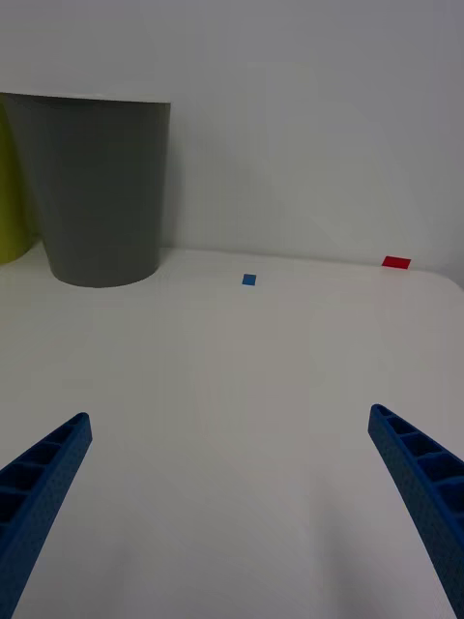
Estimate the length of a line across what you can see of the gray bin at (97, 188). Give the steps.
True size ≈ 22.9 cm
Opposite edges: (76, 284), (87, 100)
Size in the image = √((87 − 76)² + (284 − 100)²) = 184 px
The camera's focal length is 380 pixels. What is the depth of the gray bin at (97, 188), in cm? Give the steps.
Depth = focal length × true size ÷ size in the image = 380 × 22.9 ÷ 184 = 47.3 cm
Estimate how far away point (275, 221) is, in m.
0.634
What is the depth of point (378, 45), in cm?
49.8
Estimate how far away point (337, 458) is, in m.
0.290
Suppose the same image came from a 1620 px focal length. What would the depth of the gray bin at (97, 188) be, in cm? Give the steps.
Depth = focal length × true size ÷ size in the image = 1620 × 22.9 ÷ 184 = 201.6 cm
